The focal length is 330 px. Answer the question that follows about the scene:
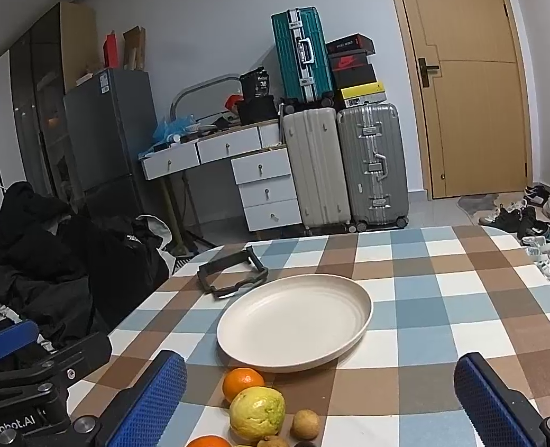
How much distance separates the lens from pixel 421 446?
204 mm

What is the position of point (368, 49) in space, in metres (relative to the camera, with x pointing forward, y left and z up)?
(1.875, -0.572, 1.174)

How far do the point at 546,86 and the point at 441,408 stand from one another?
2.595 metres

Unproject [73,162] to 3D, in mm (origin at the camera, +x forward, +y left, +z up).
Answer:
(2358, 1728, 572)

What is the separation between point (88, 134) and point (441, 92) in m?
2.654

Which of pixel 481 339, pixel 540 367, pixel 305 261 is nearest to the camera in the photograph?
pixel 540 367

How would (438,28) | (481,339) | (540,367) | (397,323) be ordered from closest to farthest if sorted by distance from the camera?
(540,367) < (481,339) < (397,323) < (438,28)

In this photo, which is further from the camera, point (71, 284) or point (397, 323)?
point (71, 284)

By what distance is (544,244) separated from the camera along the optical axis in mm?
1057

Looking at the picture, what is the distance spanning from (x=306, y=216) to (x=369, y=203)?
0.407 m

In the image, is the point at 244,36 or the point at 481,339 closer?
the point at 481,339

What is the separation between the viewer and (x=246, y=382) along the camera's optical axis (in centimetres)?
29.0

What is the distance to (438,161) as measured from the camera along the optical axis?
7.323ft

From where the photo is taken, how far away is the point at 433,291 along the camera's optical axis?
42.3cm

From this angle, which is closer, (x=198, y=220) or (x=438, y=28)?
(x=438, y=28)

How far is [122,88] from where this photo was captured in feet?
6.879

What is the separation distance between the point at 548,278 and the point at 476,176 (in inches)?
57.11

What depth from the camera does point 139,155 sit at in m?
2.223

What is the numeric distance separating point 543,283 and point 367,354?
0.303 m

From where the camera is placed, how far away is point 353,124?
1.787m

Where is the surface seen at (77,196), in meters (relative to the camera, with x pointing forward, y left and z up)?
(2.456, 1.733, 0.288)

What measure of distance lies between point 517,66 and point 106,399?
2.976 metres

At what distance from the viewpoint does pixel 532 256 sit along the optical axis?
102.3 cm
